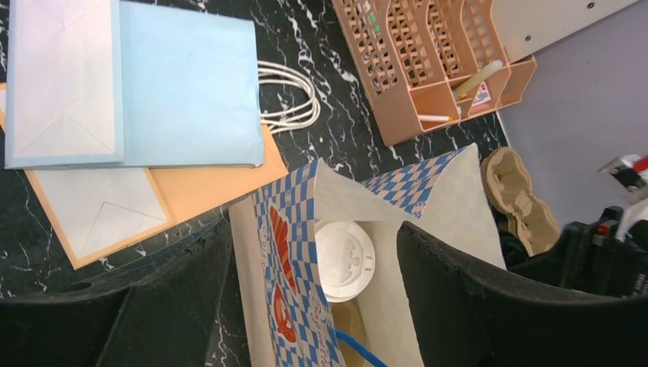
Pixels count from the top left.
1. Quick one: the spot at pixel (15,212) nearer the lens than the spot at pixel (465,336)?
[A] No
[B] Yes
A
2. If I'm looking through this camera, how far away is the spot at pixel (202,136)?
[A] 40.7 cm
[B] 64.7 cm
A
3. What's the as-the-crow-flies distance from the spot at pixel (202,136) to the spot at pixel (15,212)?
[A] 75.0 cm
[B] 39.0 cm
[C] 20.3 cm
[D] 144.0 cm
C
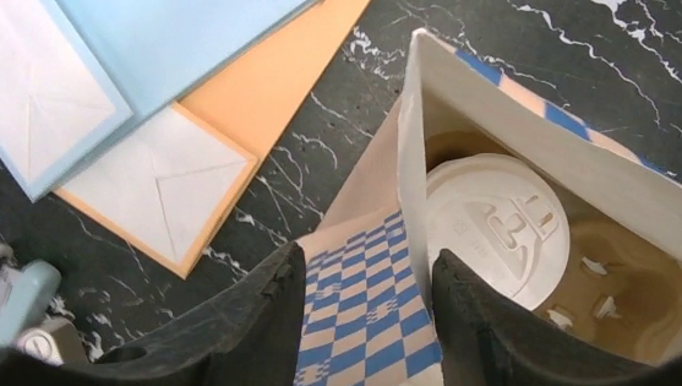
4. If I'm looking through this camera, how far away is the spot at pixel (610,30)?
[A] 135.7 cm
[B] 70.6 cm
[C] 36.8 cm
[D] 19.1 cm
C
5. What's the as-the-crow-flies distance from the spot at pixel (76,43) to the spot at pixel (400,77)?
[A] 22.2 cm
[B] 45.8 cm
A
